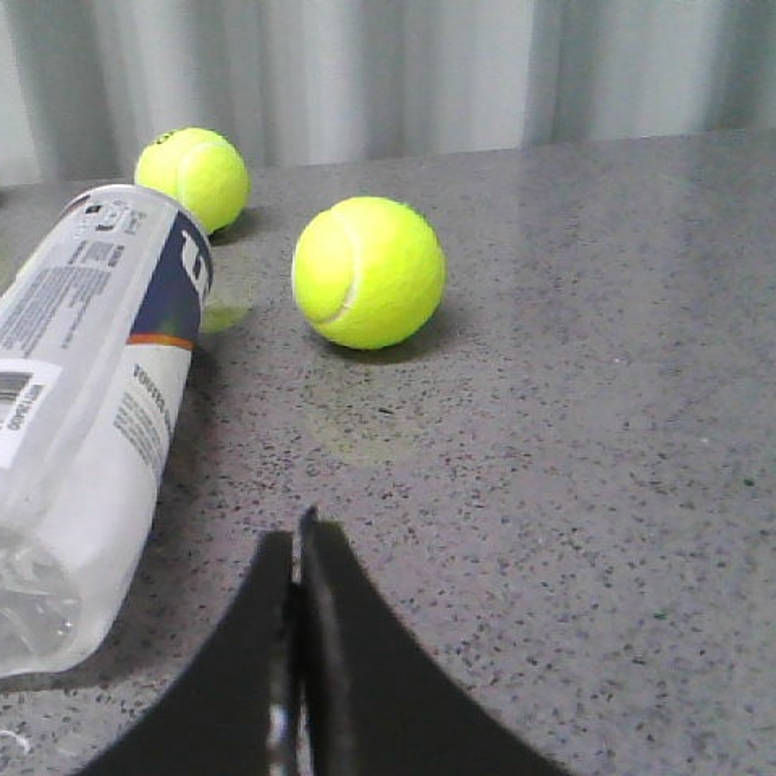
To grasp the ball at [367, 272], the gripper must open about 67 millimeters.
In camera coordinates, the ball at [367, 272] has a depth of 323 millimeters.
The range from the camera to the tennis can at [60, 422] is 205 millimeters.
